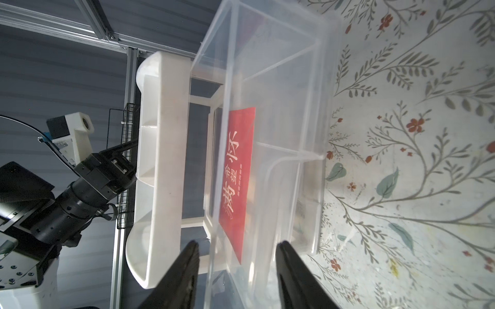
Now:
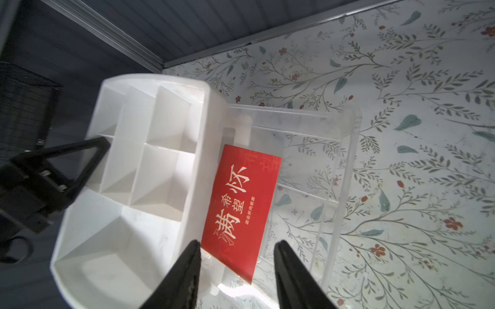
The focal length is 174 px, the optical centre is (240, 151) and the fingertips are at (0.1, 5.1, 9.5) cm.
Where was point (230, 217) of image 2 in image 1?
[229, 190]
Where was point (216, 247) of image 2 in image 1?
[224, 221]
